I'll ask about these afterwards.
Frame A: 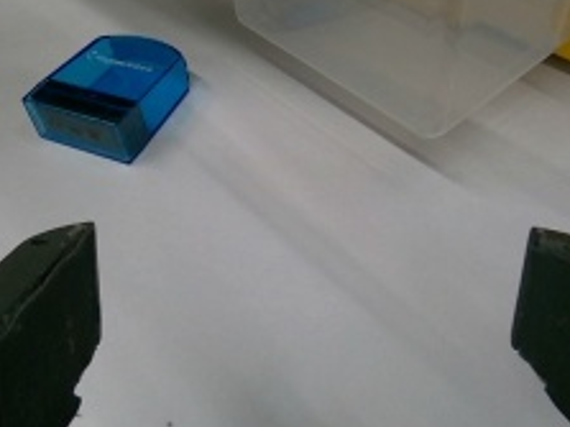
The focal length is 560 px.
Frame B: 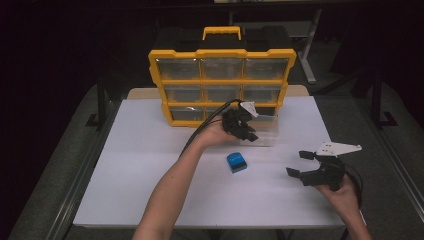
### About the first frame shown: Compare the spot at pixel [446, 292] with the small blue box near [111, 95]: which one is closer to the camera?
The spot at pixel [446, 292]

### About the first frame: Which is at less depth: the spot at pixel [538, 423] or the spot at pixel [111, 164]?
The spot at pixel [538, 423]

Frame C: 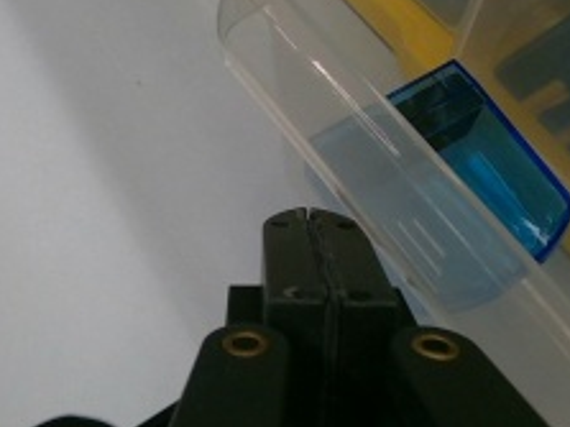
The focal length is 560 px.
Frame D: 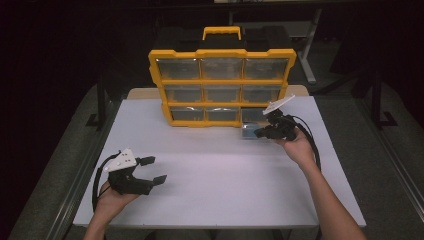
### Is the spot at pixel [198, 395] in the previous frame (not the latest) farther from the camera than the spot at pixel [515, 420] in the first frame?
No

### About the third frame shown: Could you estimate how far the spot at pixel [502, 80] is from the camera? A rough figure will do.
~186 mm

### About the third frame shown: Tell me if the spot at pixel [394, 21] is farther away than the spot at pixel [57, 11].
No

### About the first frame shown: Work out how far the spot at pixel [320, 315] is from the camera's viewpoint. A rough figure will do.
~176 mm

